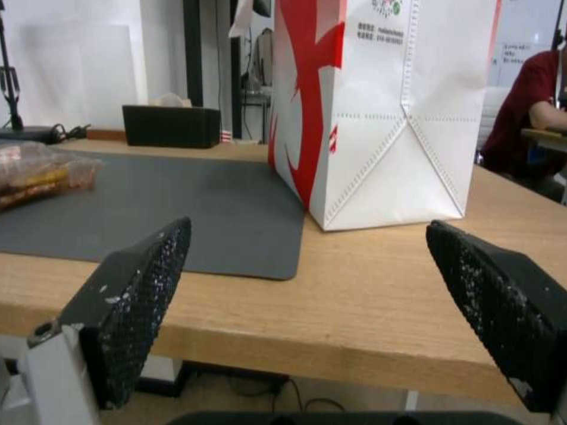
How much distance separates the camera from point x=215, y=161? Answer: Looks like 61.8 cm.
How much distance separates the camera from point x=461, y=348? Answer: Looks like 18.8 cm.
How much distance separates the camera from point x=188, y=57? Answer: Looks like 93.3 cm.
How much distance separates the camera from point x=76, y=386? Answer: Looks like 6.0 cm.
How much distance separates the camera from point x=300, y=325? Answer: Looks like 20.3 cm.
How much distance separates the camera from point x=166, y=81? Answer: Looks like 93.1 cm.
